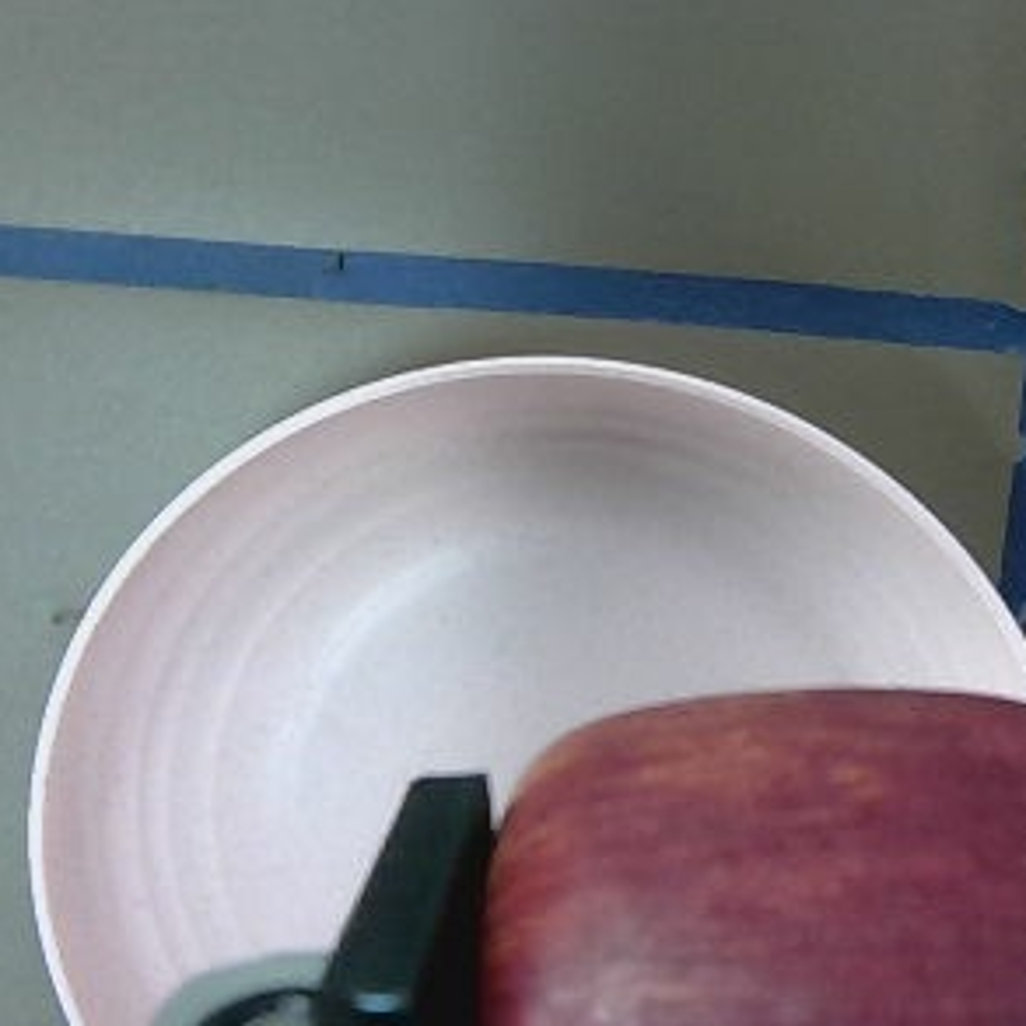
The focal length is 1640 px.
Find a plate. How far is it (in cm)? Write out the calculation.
Position in the image: (470, 562)
Opposite edges: (34, 810), (883, 473)
Span in pixels = √((883 - 34)² + (810 - 473)²) = 913 px
Physical span ≈ 16.8 cm
Depth = focal length · physical span / span in pixels = 1640 · 16.8 / 913 = 30.2 cm
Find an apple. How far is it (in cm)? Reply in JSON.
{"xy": [891, 992], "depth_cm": 12.1}
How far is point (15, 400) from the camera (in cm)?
31.6
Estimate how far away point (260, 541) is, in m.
0.304
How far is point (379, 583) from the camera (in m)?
0.316
